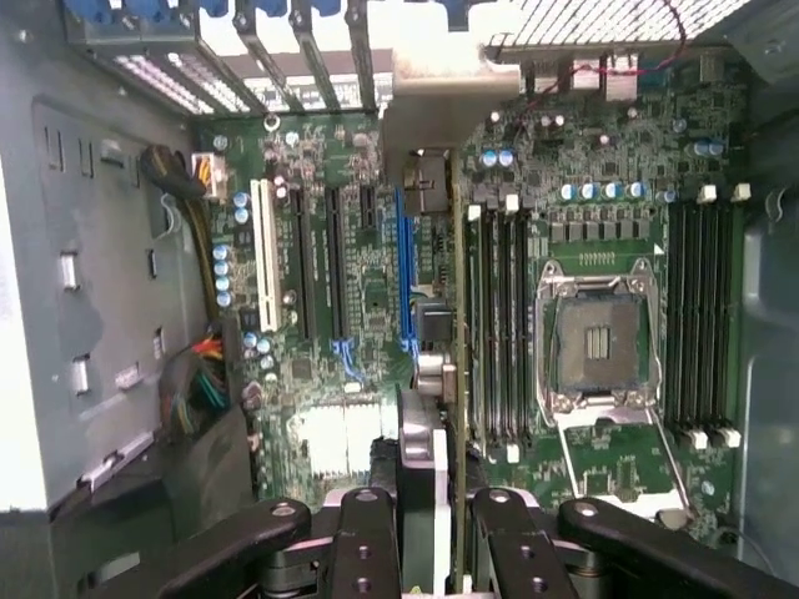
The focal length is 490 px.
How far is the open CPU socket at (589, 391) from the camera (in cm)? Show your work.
Actual size ≈ 7.8 cm
Edges: (537, 398), (659, 382)
Size in pixels = sqrt((659 - 537)^2 + (398 - 382)^2) = 123 px
Depth = focal length * actual size / size in pixels = 490 * 7.8 / 123 = 31.1 cm
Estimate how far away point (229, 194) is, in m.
0.288
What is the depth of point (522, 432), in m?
0.306
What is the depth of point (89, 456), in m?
0.181
